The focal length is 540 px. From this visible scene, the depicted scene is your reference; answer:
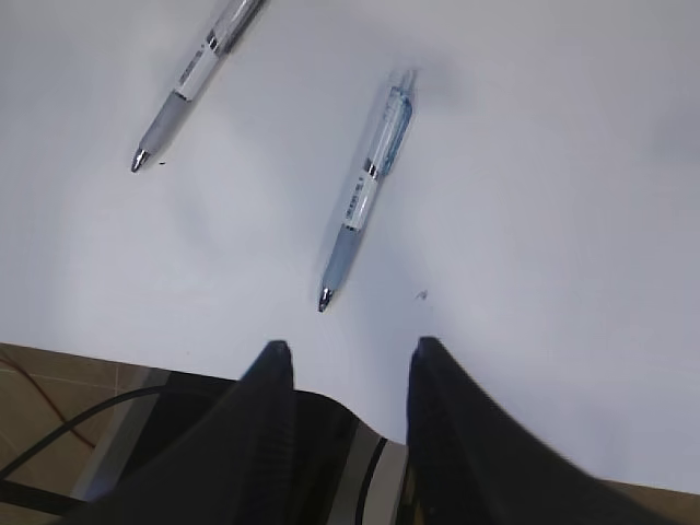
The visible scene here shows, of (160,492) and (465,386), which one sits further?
(465,386)

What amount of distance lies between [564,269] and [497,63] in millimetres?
123

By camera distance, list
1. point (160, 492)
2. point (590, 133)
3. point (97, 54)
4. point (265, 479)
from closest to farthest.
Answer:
1. point (160, 492)
2. point (265, 479)
3. point (590, 133)
4. point (97, 54)

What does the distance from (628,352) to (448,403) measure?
269 millimetres

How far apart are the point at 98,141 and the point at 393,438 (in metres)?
0.26

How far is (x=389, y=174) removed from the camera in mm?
315

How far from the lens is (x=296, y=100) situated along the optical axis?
315 millimetres

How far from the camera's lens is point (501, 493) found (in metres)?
0.07

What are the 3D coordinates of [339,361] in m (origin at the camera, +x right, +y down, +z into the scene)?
(-0.008, 0.075, 0.333)

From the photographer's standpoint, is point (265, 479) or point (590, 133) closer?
point (265, 479)

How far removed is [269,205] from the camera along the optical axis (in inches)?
12.79

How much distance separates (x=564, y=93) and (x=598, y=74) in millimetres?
20

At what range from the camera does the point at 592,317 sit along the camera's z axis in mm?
312

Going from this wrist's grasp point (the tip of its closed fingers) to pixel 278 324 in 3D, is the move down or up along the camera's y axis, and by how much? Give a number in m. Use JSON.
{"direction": "down", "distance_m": 0.026}

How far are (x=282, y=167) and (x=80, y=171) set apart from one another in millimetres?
128

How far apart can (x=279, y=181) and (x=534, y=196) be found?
149 millimetres

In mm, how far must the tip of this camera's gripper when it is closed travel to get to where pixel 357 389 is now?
224

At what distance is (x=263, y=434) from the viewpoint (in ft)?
0.29

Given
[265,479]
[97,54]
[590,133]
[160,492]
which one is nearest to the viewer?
[160,492]

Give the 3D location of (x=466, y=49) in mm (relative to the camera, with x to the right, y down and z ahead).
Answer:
(64, -107, 301)

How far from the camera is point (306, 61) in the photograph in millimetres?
312

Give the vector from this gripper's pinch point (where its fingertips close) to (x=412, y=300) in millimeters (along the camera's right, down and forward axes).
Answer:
(38, 10, 202)

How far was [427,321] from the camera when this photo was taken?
32.4 centimetres

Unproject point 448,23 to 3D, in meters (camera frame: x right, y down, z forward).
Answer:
(0.054, -0.121, 0.301)

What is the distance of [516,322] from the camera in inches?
12.50

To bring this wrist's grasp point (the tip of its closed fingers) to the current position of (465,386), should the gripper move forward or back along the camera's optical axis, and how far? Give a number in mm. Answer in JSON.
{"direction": "back", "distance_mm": 27}

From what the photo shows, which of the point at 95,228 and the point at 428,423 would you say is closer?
the point at 428,423
